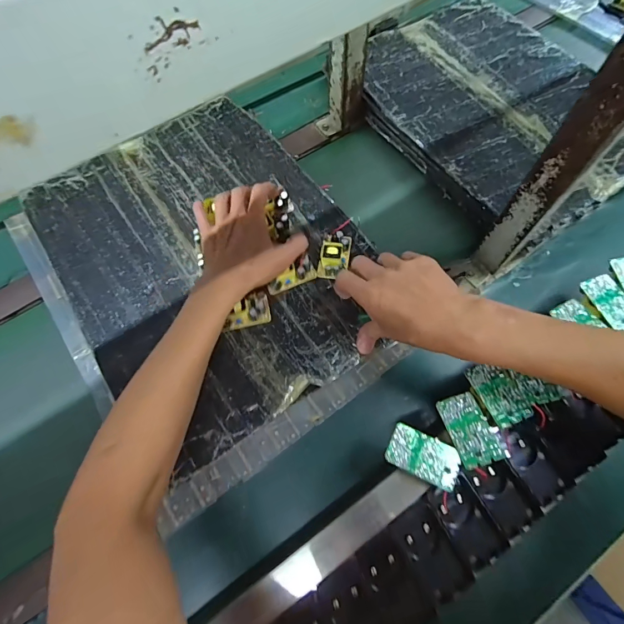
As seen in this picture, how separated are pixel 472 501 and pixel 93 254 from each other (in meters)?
0.535

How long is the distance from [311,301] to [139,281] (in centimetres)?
22.5

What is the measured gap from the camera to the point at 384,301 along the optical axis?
36.1 centimetres

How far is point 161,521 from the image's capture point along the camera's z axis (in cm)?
40.7

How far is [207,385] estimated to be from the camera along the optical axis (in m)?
0.425

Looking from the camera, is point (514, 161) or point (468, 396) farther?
point (514, 161)

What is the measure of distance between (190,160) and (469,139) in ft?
1.374

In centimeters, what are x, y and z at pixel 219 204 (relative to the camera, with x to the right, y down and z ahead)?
(-11.7, -13.5, 46.9)

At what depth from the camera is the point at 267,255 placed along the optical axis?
1.411ft

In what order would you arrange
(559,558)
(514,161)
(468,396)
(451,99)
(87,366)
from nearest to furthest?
(468,396), (559,558), (87,366), (514,161), (451,99)

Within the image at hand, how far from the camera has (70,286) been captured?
1.587ft

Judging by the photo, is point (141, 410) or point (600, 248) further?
point (600, 248)

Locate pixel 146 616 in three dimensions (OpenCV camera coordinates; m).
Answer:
(-0.107, 0.197, 0.242)

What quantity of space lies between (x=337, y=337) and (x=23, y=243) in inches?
19.18

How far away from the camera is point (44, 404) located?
0.576 m

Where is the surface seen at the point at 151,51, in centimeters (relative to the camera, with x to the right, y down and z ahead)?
(-4.3, -6.9, 9.9)

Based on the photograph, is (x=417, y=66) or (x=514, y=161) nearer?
(x=514, y=161)

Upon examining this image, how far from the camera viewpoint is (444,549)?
0.342m

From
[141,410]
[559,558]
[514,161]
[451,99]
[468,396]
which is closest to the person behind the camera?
[141,410]

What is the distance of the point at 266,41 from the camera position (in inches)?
4.66

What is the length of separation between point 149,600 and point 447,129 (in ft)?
2.110

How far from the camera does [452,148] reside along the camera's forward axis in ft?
1.799

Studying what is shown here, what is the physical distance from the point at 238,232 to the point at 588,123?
346mm
